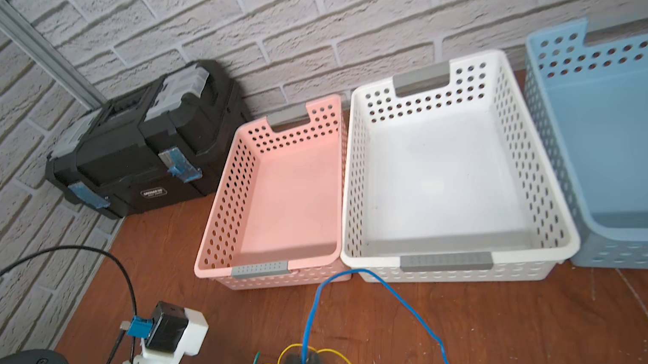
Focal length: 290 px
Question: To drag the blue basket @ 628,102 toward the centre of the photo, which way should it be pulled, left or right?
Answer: Left

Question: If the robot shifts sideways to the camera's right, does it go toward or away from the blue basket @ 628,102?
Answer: Toward

